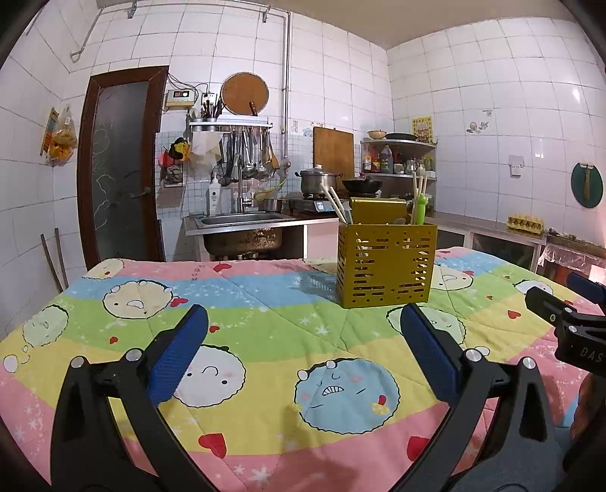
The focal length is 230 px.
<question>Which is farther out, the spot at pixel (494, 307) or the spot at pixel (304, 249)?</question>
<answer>the spot at pixel (304, 249)</answer>
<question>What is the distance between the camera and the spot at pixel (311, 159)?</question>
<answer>roughly 184 cm</answer>
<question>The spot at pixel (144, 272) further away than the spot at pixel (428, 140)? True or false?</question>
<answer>false</answer>
